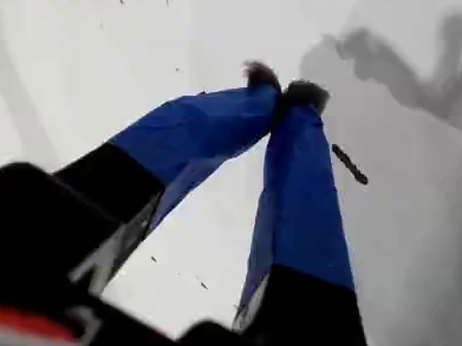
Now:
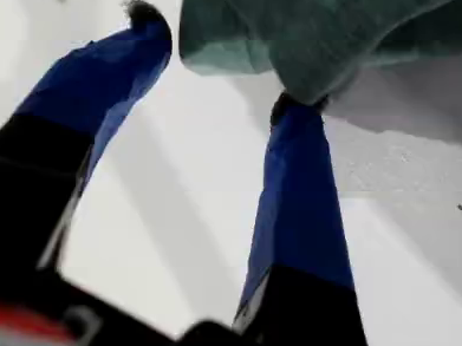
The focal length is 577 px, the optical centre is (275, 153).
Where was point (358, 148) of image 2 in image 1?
[80, 7]
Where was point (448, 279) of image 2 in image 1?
[119, 64]
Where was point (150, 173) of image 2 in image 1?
[11, 99]
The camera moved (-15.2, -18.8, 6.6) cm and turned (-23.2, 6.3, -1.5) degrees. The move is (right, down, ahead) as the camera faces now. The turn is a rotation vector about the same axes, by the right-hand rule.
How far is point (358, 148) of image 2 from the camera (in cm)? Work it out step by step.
In image 1: (80, 7)
Lens distortion: small
With the camera's turn undone = (80, 7) rotated by (23.2, -6.3, 1.5) degrees = (-41, -314)
Parallax in y = -314 − 148 = -462 px
Pixels from centre = -314 − 153 = -467 px
Depth = (focal length × move down − pixels from centre × move ahead) ÷ parallax = (577 × (-18.8) − (-467) × 6.6) ÷ (-462) = (-10847.6 − (-3082.2)) ÷ (-462) = -7765.4 ÷ (-462) = 16.8 cm
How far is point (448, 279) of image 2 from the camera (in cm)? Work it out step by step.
In image 1: (119, 64)
Lens distortion: small
With the camera's turn undone = (119, 64) rotated by (23.2, -6.3, 1.5) degrees = (20, -224)
Parallax in y = -224 − 279 = -503 px
Pixels from centre = -224 − 153 = -377 px
Depth = (focal length × move down − pixels from centre × move ahead) ÷ parallax = (577 × (-18.8) − (-377) × 6.6) ÷ (-503) = (-10847.6 − (-2488.2)) ÷ (-503) = -8359.4 ÷ (-503) = 16.6 cm
